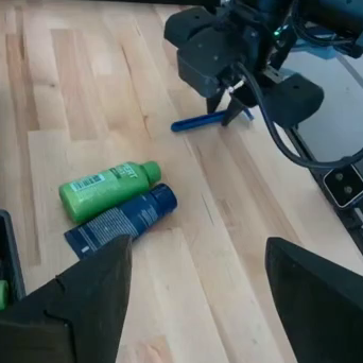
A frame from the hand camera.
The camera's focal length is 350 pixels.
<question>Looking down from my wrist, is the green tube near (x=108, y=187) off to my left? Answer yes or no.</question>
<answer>yes</answer>
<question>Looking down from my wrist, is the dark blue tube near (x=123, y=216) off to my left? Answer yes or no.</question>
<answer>yes</answer>
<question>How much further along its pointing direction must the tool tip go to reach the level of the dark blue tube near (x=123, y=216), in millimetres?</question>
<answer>about 193 millimetres</answer>
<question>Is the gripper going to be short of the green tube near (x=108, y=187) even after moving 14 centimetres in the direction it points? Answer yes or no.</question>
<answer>yes</answer>
